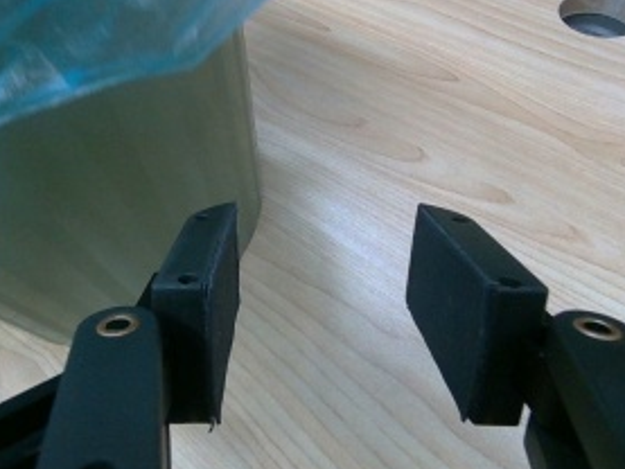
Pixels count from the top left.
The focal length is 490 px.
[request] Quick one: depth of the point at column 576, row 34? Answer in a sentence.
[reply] The z-distance from the camera to the point at column 576, row 34 is 316 mm.
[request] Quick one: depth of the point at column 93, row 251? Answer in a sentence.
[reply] The z-distance from the camera to the point at column 93, row 251 is 173 mm.
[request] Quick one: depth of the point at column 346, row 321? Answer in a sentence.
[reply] The z-distance from the camera to the point at column 346, row 321 is 227 mm.
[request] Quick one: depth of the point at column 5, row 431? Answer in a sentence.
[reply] The z-distance from the camera to the point at column 5, row 431 is 61 mm.
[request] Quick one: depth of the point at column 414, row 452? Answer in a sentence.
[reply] The z-distance from the camera to the point at column 414, row 452 is 196 mm.
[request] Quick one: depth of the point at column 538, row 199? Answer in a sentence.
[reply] The z-distance from the camera to the point at column 538, row 199 is 254 mm.
